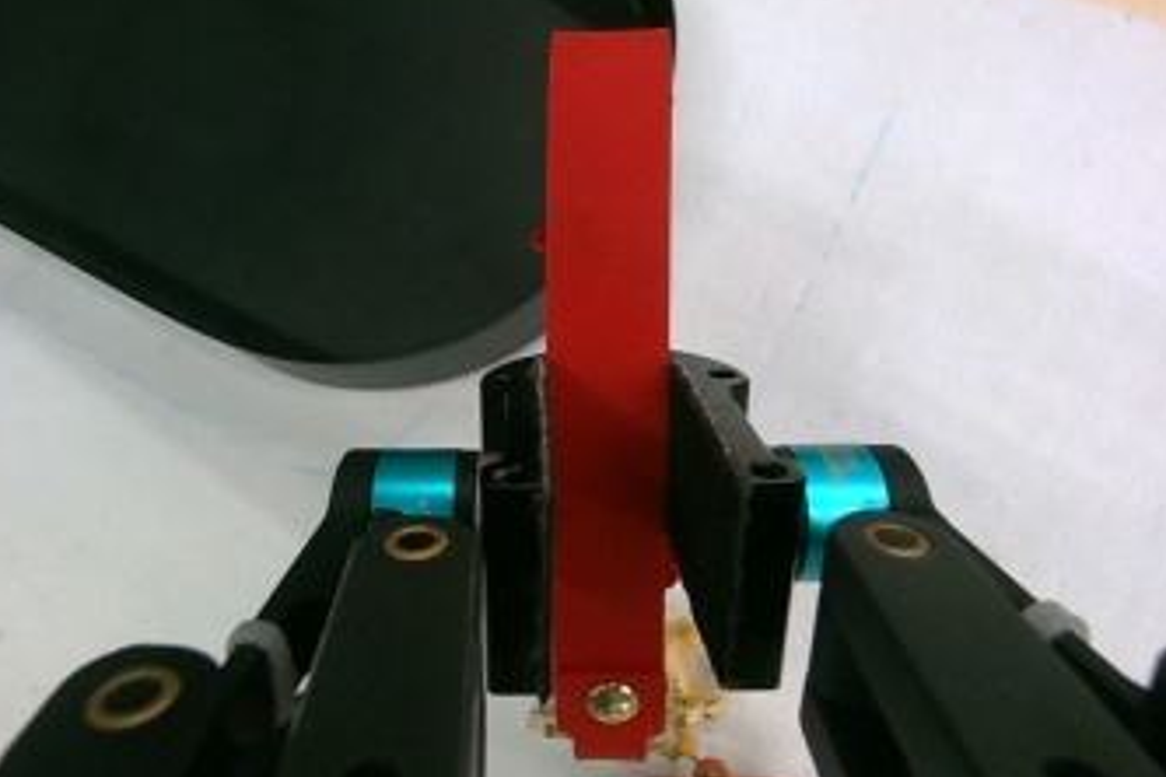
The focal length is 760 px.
[request] In the real world, how wide is the red strap @ (604, 393)?
[reply] 0.6 in
[request] How long does the red strap @ (604, 393) measure from end to end?
(a) 2.4 in
(b) 5.0 in
(c) 1.6 in
(d) 3.4 in
[reply] (d) 3.4 in
